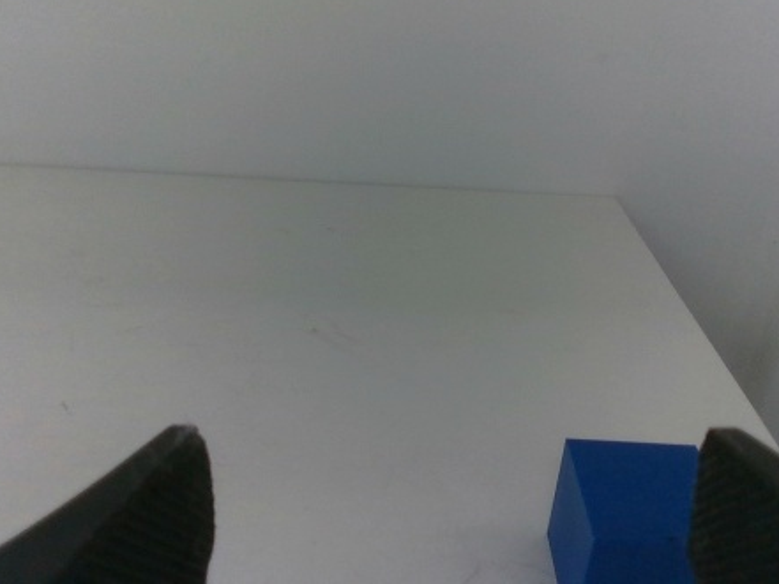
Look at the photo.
[INFO] sideways alignment to the blue cube at <622, 512> (cm; use signs: + is right): 6
[INFO] gripper approach offset of the blue cube at <622, 512> (cm): 12
[INFO] required vertical fingertip shift to the blue cube at <622, 512>, wrist frame (cm; positive means up): -10
